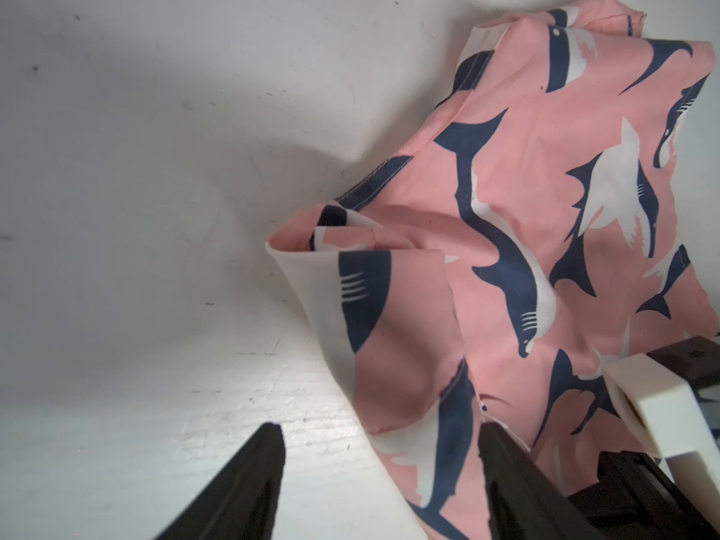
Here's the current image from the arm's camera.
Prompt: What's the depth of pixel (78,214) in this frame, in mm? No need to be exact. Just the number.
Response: 113

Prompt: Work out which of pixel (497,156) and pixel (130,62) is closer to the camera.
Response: pixel (130,62)

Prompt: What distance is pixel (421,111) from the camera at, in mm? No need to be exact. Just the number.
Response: 156

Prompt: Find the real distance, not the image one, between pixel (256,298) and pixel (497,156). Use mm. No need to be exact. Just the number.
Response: 144

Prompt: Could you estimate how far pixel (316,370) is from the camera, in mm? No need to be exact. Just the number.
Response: 146

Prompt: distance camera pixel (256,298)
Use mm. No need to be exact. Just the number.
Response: 135

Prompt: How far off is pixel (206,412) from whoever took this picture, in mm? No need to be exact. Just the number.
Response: 132

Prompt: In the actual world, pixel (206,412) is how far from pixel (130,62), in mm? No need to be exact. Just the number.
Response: 128

